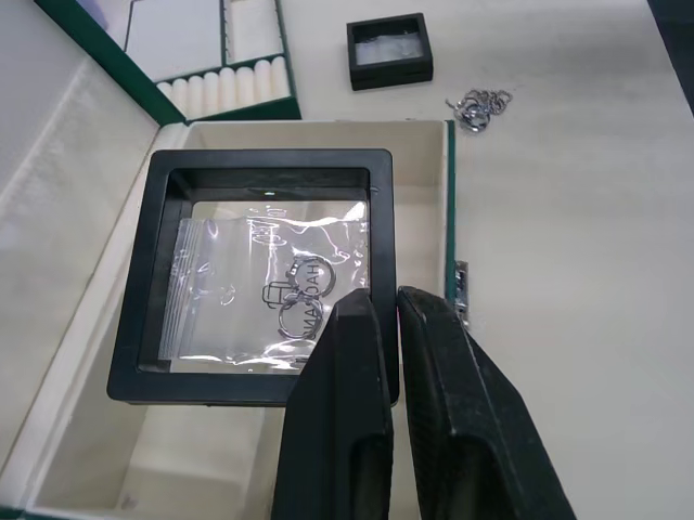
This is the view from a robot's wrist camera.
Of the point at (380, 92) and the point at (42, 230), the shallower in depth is the point at (42, 230).
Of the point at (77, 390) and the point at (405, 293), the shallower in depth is the point at (405, 293).
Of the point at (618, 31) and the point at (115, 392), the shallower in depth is the point at (115, 392).
